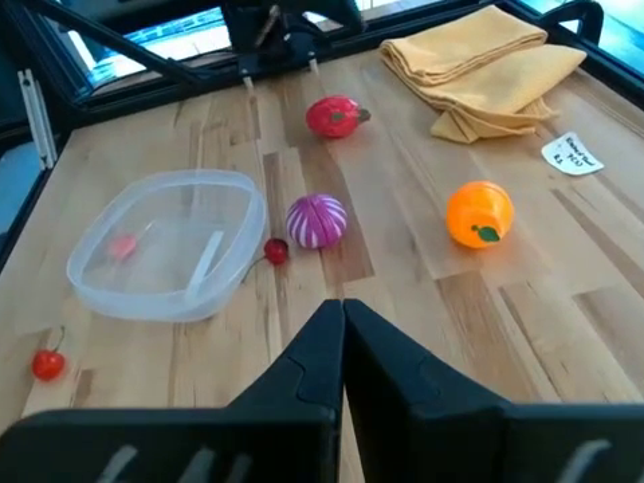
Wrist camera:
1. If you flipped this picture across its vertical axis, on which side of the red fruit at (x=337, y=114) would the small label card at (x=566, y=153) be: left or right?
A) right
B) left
B
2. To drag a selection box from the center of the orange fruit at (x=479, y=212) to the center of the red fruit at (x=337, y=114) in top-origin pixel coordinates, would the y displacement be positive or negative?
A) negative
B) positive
A
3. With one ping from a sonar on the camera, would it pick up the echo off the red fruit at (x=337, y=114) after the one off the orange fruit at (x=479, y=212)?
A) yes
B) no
A
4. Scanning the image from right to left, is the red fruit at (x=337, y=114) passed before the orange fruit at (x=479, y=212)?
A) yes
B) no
B
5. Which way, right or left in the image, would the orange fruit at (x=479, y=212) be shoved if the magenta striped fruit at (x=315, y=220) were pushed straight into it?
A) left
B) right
B
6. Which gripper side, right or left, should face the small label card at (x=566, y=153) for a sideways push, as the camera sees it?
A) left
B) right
B
